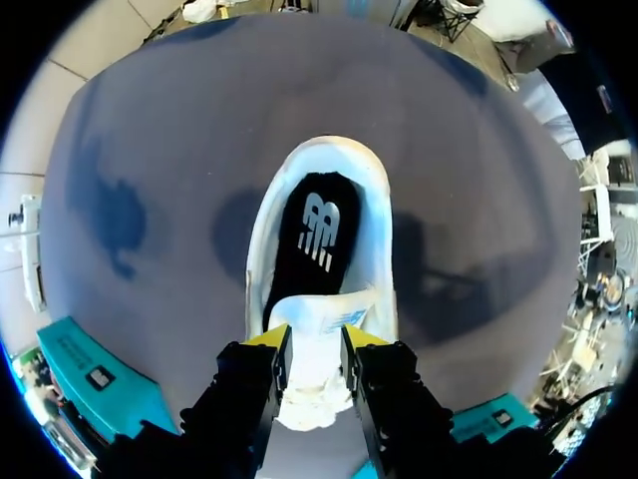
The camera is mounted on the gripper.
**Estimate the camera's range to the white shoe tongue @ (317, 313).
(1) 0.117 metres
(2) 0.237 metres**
1

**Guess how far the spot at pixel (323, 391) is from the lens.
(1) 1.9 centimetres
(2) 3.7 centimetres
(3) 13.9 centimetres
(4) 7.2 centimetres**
3

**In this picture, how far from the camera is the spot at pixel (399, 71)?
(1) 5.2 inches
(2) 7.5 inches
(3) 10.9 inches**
2

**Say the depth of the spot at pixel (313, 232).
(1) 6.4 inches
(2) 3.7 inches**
1

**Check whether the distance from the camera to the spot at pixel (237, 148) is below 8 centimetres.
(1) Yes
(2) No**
2

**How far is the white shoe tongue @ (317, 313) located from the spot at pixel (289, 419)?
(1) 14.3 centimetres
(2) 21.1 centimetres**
1

